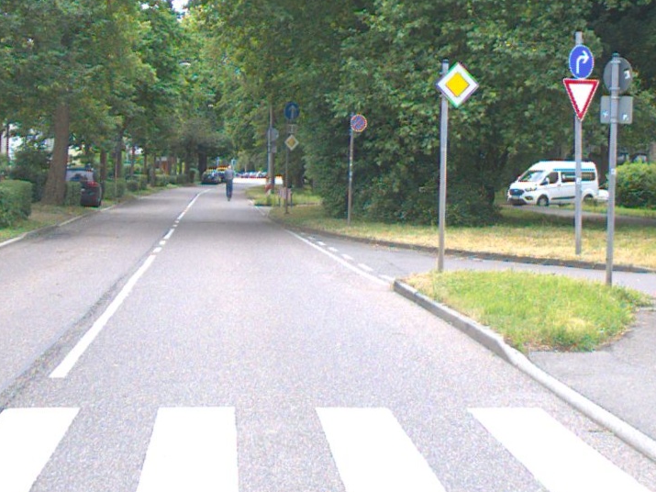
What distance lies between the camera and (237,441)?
853cm

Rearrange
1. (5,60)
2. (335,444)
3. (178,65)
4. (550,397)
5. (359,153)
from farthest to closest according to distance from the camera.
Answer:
(178,65) → (359,153) → (5,60) → (550,397) → (335,444)

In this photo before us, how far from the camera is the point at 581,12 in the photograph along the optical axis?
124 feet

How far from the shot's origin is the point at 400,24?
38138 mm

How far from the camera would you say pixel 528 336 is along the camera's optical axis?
12.7 metres

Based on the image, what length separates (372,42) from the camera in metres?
39.6

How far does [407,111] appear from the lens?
125 ft

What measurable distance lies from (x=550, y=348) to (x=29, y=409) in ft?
15.7

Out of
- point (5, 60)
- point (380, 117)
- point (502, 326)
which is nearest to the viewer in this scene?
point (502, 326)

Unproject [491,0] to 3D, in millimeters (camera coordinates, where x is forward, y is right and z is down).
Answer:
(41752, 4641, -6642)

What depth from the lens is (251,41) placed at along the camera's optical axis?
53.1 metres

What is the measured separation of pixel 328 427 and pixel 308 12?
43.1 m

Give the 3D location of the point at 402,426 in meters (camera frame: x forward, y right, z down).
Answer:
(9.18, 0.46, 1.05)

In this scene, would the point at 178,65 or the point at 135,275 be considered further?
the point at 178,65

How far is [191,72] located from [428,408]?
69.9 m

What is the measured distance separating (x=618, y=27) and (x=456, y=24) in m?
4.51

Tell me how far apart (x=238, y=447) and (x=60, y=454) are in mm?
1014

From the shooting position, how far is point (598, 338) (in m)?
12.8

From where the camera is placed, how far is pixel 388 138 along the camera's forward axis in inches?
1565

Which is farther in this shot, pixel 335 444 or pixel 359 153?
pixel 359 153

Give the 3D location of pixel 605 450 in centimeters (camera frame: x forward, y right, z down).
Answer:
(846, 157, 110)

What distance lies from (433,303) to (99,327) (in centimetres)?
409

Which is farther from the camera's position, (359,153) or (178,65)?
(178,65)
